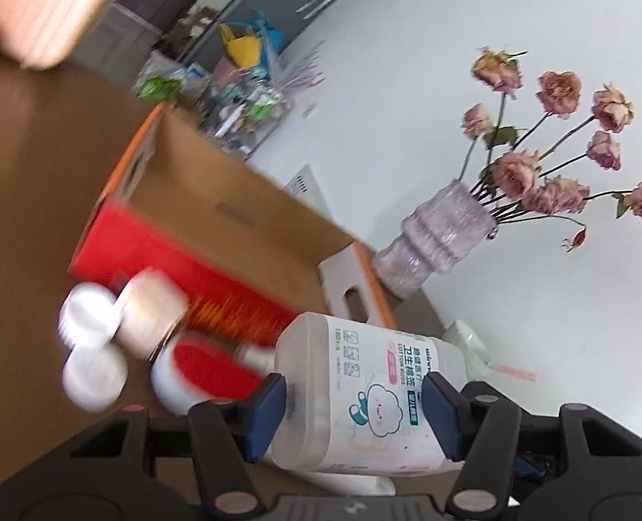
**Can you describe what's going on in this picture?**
A black gripper with blue pads holds a clear container of cotton swabs near an open cardboard box, with white-lidded items beside it and a vase of pink flowers against a pale wall.

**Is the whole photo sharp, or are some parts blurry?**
The image is somewhat soft, and the white-lidded items at the lower left look blurry.

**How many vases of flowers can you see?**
There is one vase of flowers.

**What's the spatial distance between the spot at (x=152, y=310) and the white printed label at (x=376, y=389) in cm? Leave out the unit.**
17.6

